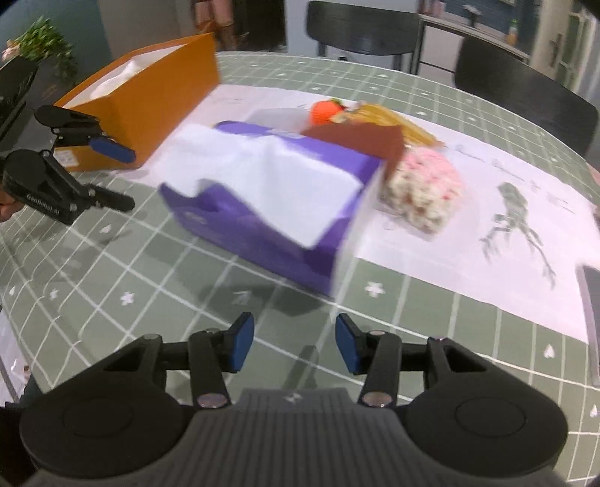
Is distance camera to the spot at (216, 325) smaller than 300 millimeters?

Yes.

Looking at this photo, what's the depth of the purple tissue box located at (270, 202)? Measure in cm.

14.9 centimeters.

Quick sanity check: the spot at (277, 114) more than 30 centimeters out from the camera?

Yes.

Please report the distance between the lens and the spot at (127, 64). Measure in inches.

16.6 inches.

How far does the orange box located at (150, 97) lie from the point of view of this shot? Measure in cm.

30.5 centimeters.

